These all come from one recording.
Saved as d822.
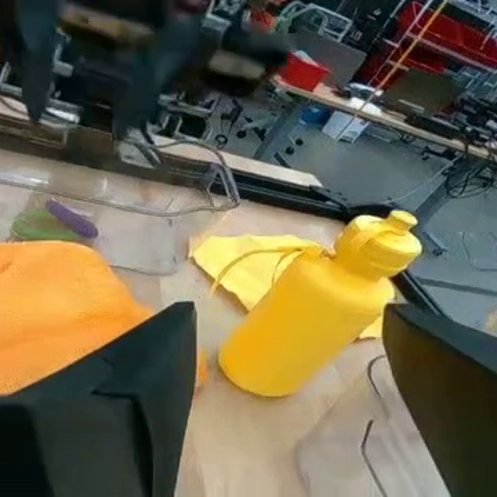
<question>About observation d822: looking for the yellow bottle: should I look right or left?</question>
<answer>right</answer>
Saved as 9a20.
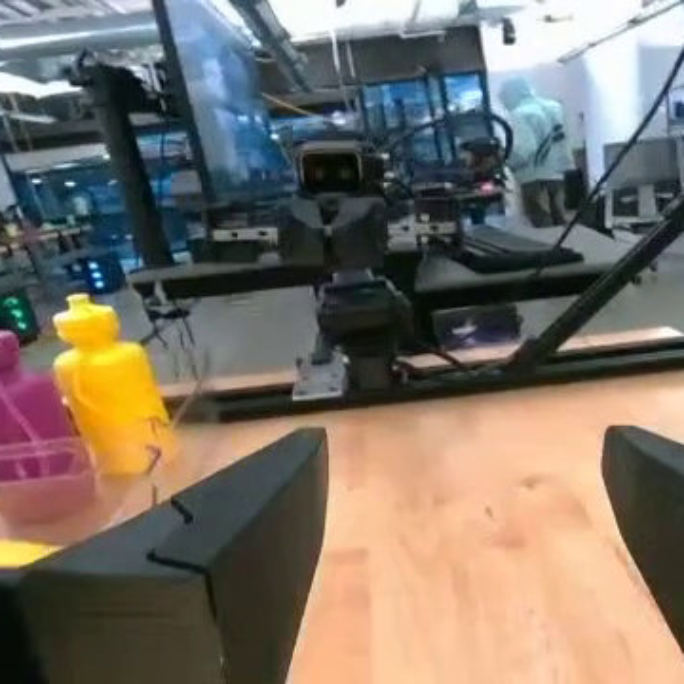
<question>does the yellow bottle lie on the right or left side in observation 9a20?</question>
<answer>left</answer>
